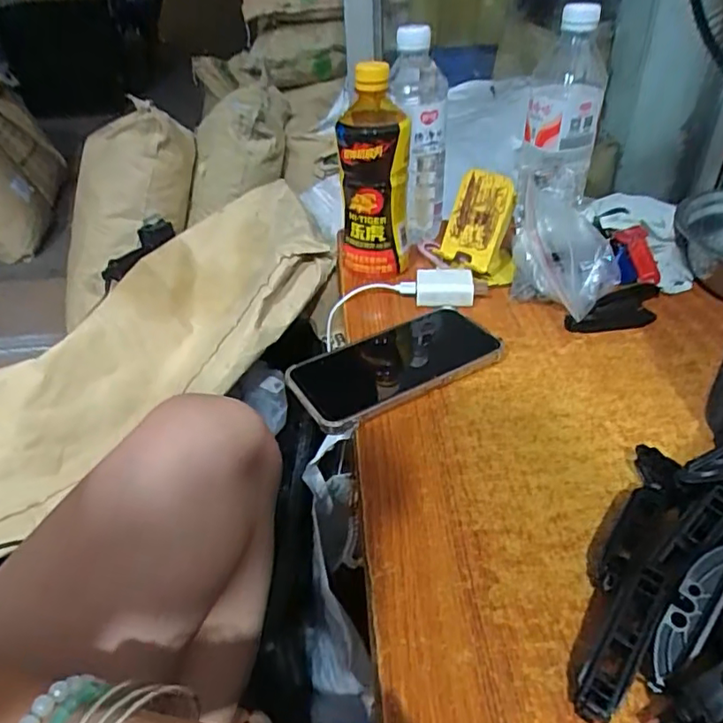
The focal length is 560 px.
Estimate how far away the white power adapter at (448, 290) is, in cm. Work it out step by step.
Edge pixels: (415, 287), (474, 287)
Physical size ≈ 5.6 cm
Size in the image = 474 - 415 = 59 px
Distance = focal length × physical size / size in the image = 560 × 5.6 / 59 = 53.2 cm
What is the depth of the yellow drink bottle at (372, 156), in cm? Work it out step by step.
Edge pixels: (372, 60), (372, 277)
Physical size ≈ 20.9 cm
Size in the image = 277 - 60 = 217 px
Distance = focal length × physical size / size in the image = 560 × 20.9 / 217 = 53.9 cm
